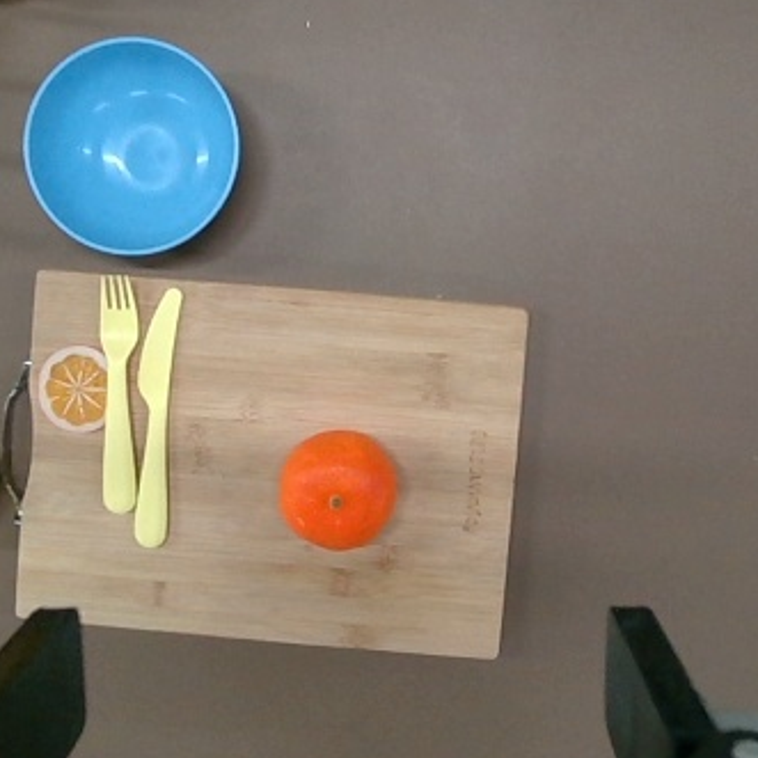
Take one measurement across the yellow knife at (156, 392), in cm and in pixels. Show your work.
True size ≈ 16.8 cm
Opposite edges: (147, 546), (162, 295)
Size in the image = √((162 - 147)² + (546 - 295)²) = 251 px
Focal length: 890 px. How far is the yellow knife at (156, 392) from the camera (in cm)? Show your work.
Depth = focal length × true size / size in the image = 890 × 16.8 / 251 = 59.6 cm
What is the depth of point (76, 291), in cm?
58.6
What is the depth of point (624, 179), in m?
0.59
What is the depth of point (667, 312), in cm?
59.5
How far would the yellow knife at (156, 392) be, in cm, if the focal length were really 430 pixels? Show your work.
Depth = focal length × true size / size in the image = 430 × 16.8 / 251 = 28.8 cm
